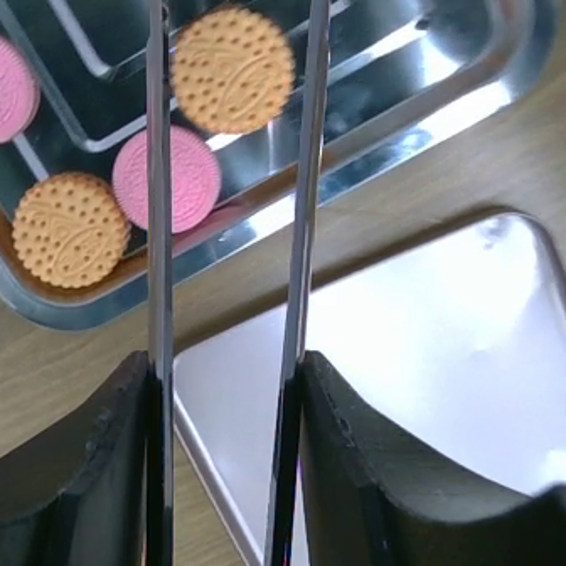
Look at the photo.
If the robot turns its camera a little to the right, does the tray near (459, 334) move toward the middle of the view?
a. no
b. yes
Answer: b
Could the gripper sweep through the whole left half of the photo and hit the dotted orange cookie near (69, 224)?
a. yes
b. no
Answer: a
